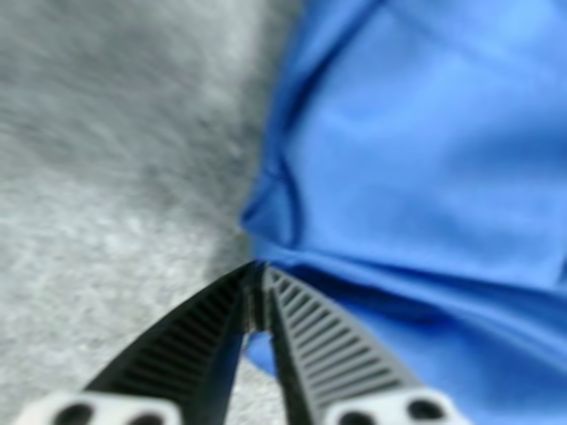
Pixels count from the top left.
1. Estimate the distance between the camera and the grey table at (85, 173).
123 mm
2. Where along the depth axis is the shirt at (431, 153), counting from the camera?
120 mm
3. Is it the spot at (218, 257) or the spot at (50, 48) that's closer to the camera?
The spot at (50, 48)
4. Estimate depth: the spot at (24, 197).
127 mm
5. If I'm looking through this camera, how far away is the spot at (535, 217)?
125 mm
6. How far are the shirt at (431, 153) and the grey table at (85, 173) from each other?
97 mm
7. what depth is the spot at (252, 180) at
125 mm
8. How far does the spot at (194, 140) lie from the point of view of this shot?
121 mm
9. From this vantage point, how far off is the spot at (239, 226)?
130 mm
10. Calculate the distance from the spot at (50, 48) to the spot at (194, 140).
44 mm
